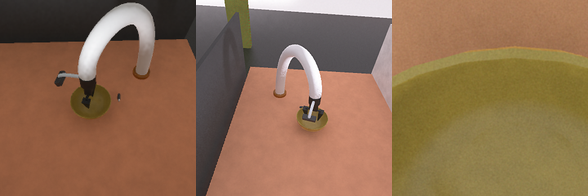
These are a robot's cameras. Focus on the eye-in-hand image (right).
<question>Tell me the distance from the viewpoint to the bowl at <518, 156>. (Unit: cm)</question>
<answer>18.5 cm.</answer>
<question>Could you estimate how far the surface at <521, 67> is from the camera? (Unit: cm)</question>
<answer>The camera is 13.8 cm from the surface at <521, 67>.</answer>
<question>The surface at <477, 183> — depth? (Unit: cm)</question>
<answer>Maybe 19.5 cm.</answer>
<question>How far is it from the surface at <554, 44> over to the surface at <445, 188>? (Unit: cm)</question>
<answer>My estimate is 10.4 cm.</answer>
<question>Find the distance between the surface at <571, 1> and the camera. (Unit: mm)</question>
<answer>155 mm, roughly.</answer>
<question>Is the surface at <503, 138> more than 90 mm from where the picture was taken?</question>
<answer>yes</answer>
